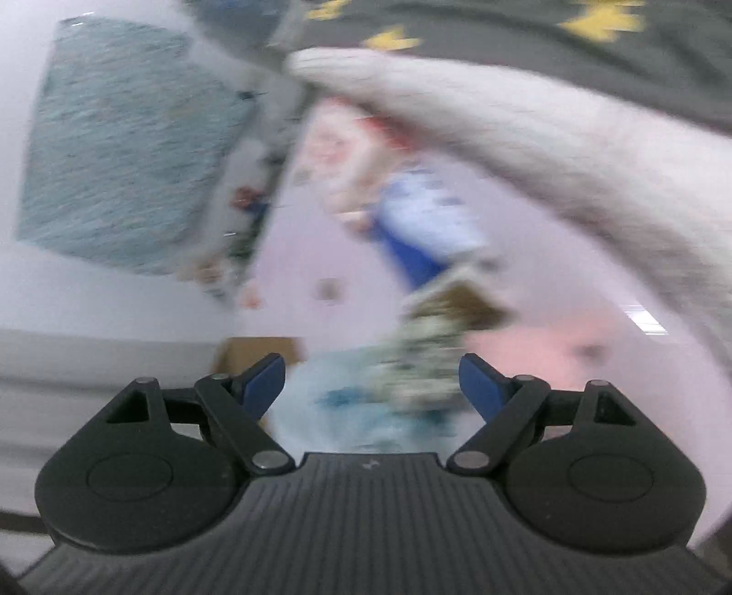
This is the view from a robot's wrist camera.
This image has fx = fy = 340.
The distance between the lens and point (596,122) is 19.6 cm.
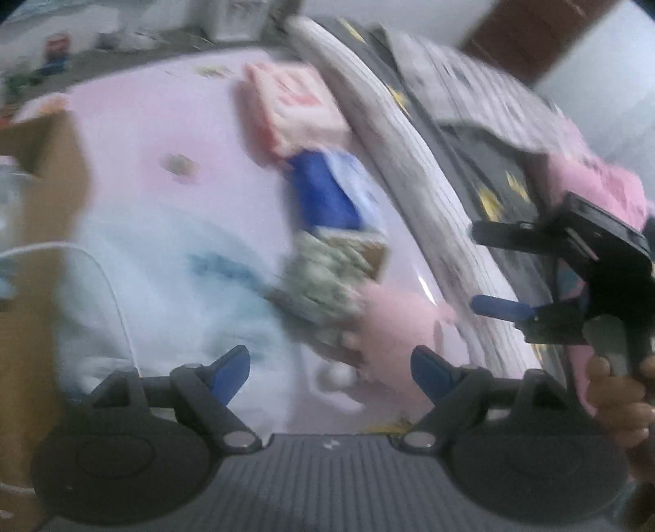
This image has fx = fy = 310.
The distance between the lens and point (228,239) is 25.3 cm.
